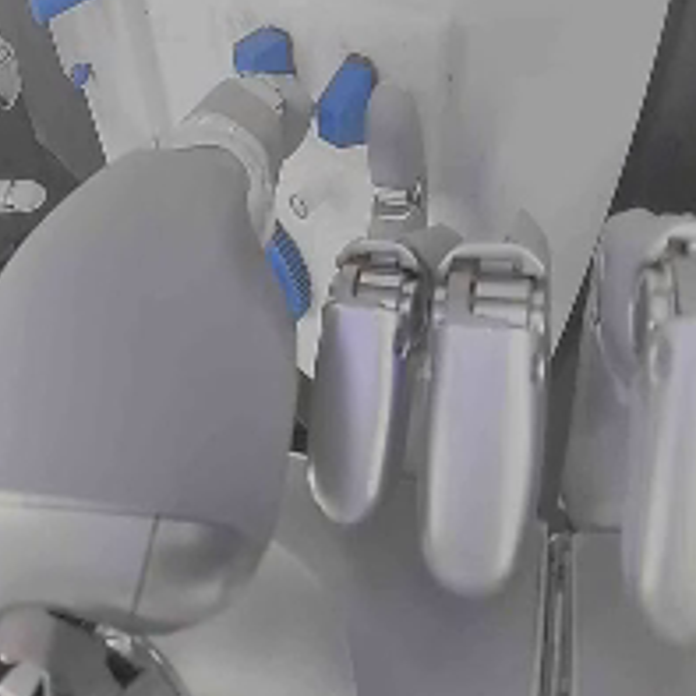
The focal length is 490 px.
closest to lens, the point at x=676, y=181 or the point at x=577, y=277 = point at x=676, y=181
distance the point at x=72, y=44 to the point at x=369, y=15 (metres) = 0.27
additional distance the point at x=369, y=15 beyond the point at x=637, y=19 (metres) = 0.04
